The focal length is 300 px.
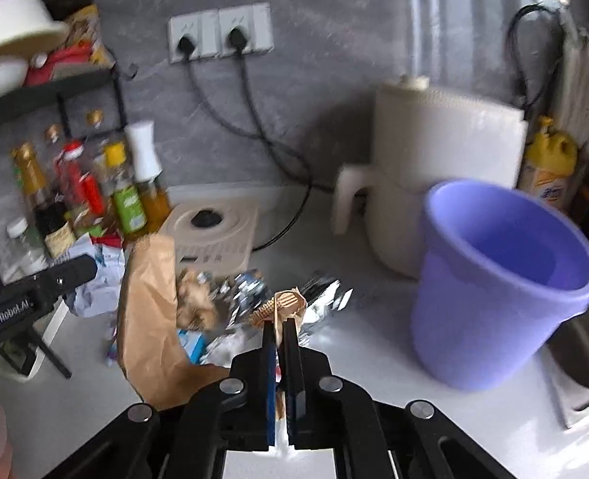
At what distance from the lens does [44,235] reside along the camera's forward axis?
343 mm

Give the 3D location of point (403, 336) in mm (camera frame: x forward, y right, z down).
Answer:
(322, 130, 113)

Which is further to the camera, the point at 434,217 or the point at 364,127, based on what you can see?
the point at 364,127

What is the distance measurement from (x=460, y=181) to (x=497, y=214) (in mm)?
70

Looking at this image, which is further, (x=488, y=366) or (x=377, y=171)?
(x=377, y=171)

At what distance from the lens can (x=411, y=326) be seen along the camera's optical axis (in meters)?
0.309

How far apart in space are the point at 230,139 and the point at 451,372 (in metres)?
0.496

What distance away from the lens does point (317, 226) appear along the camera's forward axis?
52.0cm

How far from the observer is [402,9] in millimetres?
372

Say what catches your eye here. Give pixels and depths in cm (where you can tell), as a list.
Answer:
- brown bag (150,306)
- purple bucket (498,287): 16.3 cm

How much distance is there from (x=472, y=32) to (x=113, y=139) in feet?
2.277

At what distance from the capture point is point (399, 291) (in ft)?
1.258

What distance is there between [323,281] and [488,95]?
49.8 cm

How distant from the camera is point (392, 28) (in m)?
0.395

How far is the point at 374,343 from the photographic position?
315mm

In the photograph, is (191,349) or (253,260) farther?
(253,260)

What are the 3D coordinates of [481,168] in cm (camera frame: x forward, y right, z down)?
(29.3, 22.2, -8.5)

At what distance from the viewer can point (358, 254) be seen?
0.455 metres
